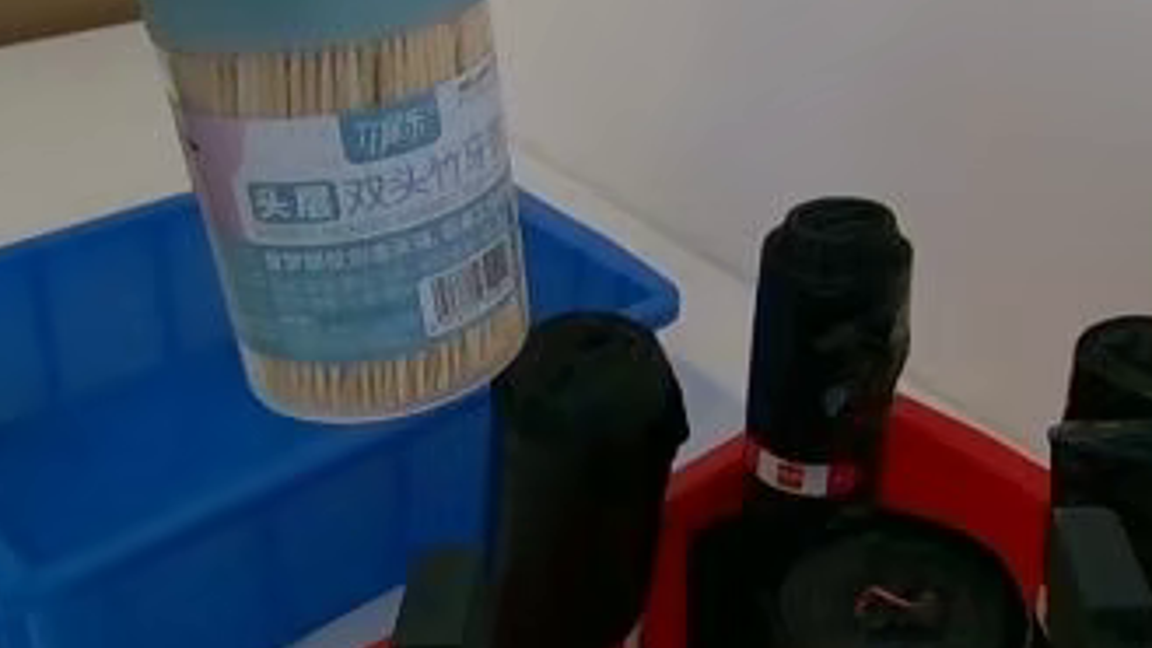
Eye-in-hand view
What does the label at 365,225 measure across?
4.5 centimeters.

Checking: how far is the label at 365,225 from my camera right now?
19.9 centimeters.

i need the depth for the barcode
21.4 centimeters.

